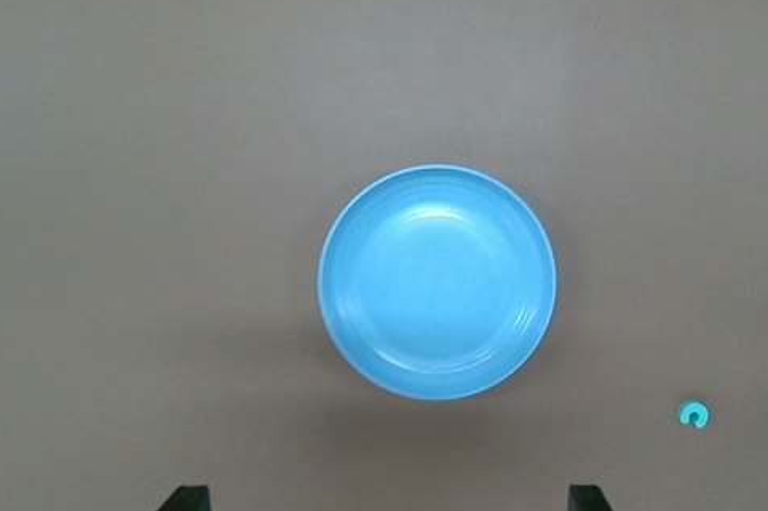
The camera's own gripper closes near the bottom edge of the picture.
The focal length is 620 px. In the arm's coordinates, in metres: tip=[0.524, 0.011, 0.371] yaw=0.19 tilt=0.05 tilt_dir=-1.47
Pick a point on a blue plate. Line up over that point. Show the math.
Blue plate: at (436, 270)
Where the gripper would land: (420, 276)
Gap right in the image ≈ 0.014 m
Gap up in the image ≈ 0.004 m
Image right, in the arm's axes = (cos(yaw), sin(yaw)) = (cos(0.19), sin(0.19)) = (0.982, 0.189)
Image up, in the arm's axes = (-sin(yaw), cos(yaw)) = (-0.189, 0.982)
Move = gap right × image right + gap up × image up = 0.014 × (0.982, 0.189) + 0.004 × (-0.189, 0.982) = (0.013, 0.007) m
Target = tip + move = (0.524, 0.011) + (0.013, 0.007) = (0.537, 0.018) m
Length of the move = √(0.013² + 0.007²) = 0.015 m
Lined up before the move (within 0.02 m)? 0.015 < 0.02, so yes
